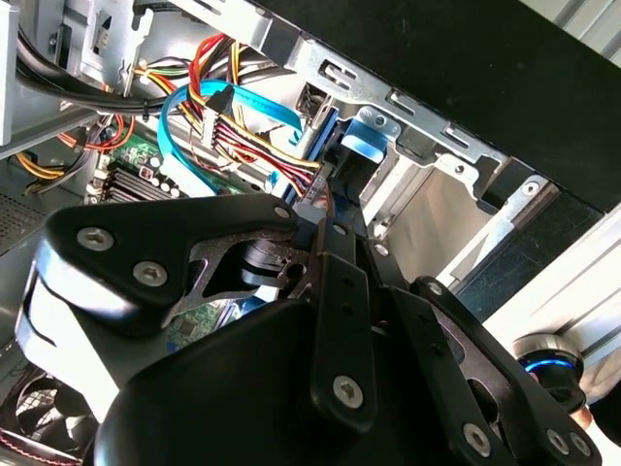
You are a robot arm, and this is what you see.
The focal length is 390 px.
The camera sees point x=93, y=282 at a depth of 7 centimetres.
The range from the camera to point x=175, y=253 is 8 centimetres.
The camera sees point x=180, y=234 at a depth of 9 centimetres.
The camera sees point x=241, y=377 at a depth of 7 centimetres.
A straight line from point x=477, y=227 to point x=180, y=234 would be 12 centimetres long.
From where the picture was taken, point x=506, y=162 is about 13 centimetres away.
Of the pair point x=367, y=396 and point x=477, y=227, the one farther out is point x=477, y=227.
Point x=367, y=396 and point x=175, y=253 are 5 centimetres apart.
